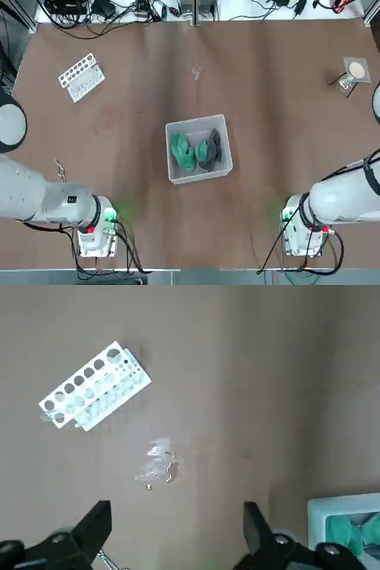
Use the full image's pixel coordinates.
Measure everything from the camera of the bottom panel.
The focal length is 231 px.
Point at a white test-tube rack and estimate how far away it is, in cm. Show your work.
Position in the image: (91, 385)
Edges: (54, 425), (136, 359)
Size in pixels = √((136 - 54)² + (425 - 359)²) = 105 px
Real size ≈ 24.0 cm
Distance = focal length × real size / size in pixels = 231 × 24.0 / 105 = 52.8 cm
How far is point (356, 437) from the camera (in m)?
0.60
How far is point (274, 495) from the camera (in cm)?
64.0
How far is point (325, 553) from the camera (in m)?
0.09
